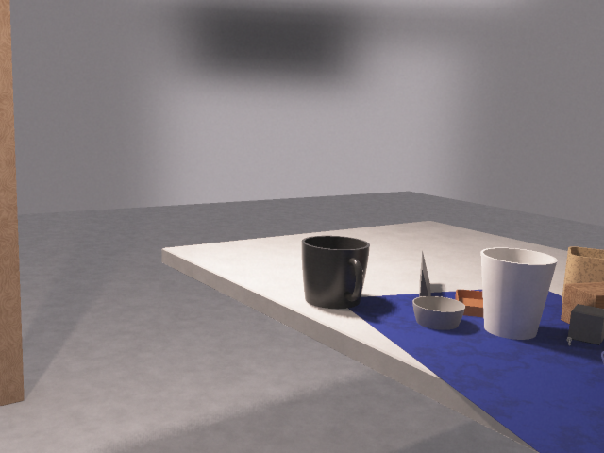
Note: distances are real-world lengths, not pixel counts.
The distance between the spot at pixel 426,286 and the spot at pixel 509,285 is 14.6 centimetres.
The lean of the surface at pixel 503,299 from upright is 8°.
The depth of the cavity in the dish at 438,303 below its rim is 2.0 centimetres.
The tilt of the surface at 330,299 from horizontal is 81°.
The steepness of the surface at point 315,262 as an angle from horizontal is 86°.
